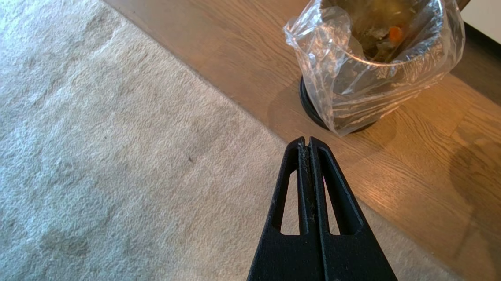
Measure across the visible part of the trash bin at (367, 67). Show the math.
Real size ≈ 25.0 cm
Endpoints: (300, 67), (452, 67)
Size in the image = 452 − 300 = 152 px
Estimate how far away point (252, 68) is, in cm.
78.5
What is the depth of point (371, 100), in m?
0.47
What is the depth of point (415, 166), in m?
0.72
